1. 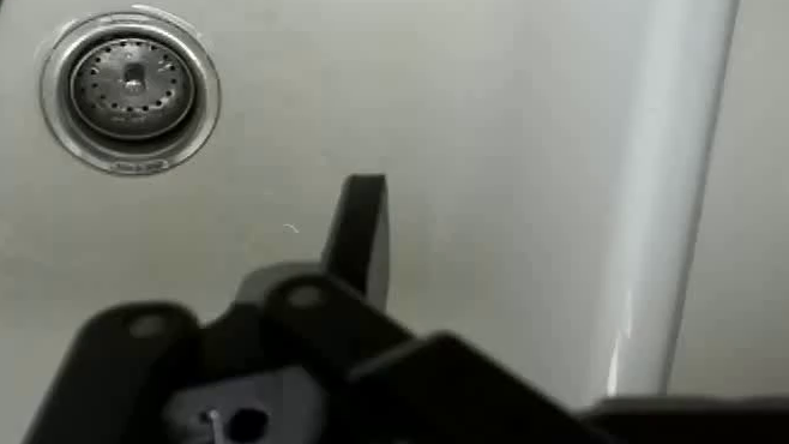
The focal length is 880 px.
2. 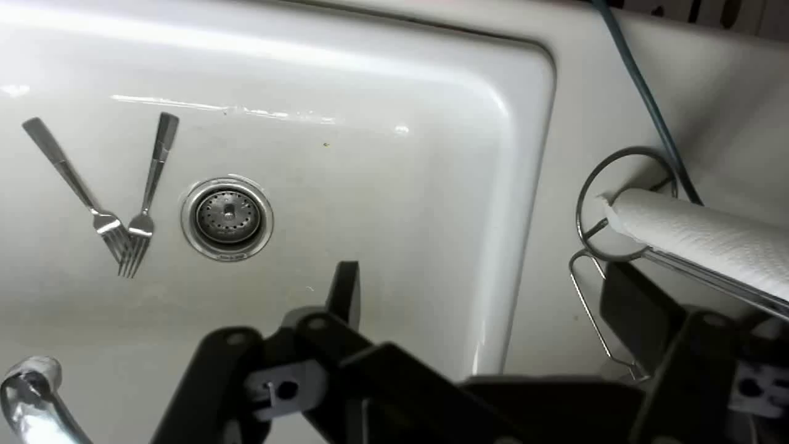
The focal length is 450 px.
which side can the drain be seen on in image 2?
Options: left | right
left

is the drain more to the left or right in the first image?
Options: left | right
left

